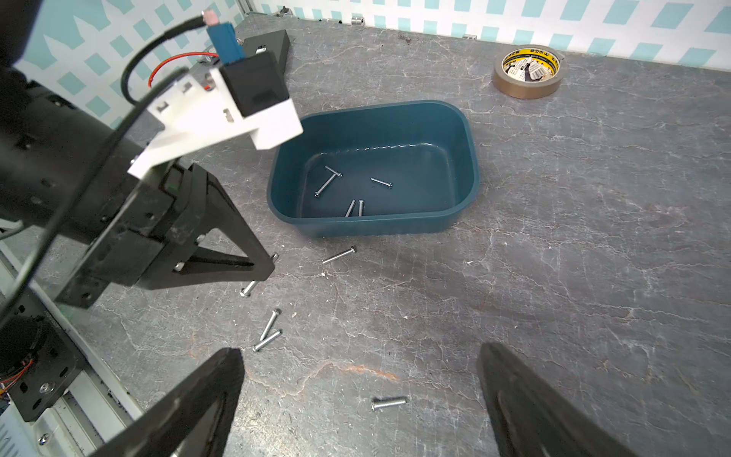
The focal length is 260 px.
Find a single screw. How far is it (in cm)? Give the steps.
Pixel: (389, 402)
Opposite edges: (371, 405), (406, 402)
Apparent size = √((406 − 371)² + (405 − 402)²) = 35 px
Real size ≈ 3.4 cm
Depth = focal length × real size ÷ apparent size = 260 × 3.4 ÷ 35 = 25.3 cm
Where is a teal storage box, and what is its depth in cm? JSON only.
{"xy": [471, 158], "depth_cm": 28.6}
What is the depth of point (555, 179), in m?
0.330
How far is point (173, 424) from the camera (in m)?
0.064
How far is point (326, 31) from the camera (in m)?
0.597
